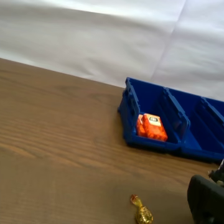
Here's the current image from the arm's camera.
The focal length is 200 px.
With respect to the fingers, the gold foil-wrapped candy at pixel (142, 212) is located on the right.
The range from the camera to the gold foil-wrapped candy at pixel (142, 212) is 10 inches.
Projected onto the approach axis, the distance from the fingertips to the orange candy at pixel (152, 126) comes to 11 inches.
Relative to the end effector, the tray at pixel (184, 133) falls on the right.
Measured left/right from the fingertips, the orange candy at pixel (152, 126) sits 4 inches to the right.
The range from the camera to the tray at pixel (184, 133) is 15 inches.
